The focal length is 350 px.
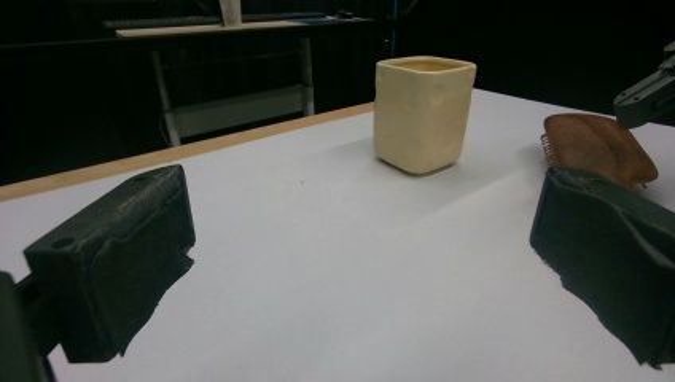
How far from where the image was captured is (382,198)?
1.117 ft

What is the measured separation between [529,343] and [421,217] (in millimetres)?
135

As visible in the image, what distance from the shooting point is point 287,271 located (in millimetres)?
250

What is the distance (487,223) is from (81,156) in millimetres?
1717

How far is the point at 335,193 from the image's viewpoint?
35.0 cm

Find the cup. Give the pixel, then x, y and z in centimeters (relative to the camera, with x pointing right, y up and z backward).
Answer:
[422,112], at (8.2, 7.7, -33.5)

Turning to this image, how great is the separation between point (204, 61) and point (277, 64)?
1.373ft

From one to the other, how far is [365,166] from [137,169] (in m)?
0.274

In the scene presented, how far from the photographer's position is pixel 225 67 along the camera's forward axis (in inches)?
78.05

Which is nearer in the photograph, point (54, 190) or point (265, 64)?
point (54, 190)

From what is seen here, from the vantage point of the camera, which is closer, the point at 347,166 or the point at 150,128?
the point at 347,166

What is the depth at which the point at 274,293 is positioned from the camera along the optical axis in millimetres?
231

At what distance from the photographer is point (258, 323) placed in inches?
8.25

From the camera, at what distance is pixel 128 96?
157.0 centimetres

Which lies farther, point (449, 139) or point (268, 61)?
point (268, 61)

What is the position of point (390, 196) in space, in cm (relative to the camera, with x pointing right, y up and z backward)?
(5.3, -0.5, -34.2)

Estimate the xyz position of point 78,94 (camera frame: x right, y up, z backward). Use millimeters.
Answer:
(-1037, 387, -1373)

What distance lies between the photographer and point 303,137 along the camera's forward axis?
49.3cm
